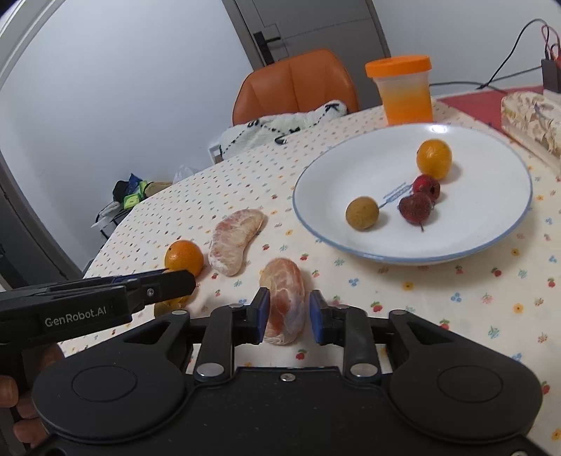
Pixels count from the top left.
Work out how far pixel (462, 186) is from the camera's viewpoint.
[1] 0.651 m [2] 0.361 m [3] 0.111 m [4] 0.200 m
[4]

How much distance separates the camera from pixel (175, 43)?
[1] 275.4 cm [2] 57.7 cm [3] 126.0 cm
[3]

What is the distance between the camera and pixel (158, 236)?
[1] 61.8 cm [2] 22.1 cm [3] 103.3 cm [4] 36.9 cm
[4]

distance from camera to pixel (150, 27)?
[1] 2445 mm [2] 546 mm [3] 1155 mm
[3]

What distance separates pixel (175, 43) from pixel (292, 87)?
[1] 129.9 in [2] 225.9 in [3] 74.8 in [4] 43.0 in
[4]

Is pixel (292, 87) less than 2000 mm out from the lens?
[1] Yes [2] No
[1]

